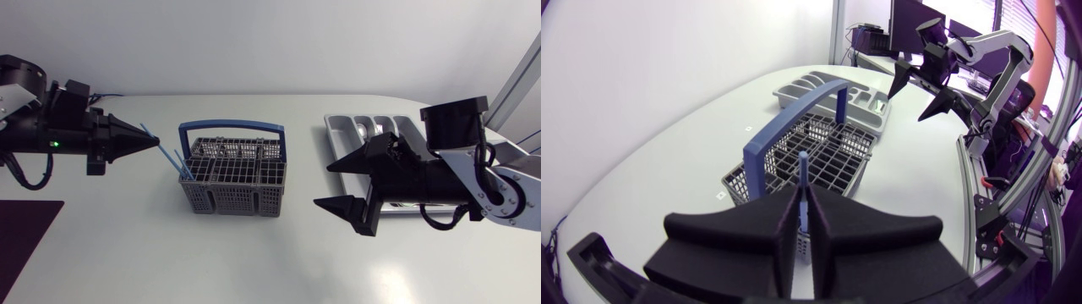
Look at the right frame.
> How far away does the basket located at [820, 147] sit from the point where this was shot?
Roughly 29.3 centimeters.
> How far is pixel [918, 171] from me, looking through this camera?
Roughly 41.1 centimeters.
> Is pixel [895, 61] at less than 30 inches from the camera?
No.
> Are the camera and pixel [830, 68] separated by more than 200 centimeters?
No.
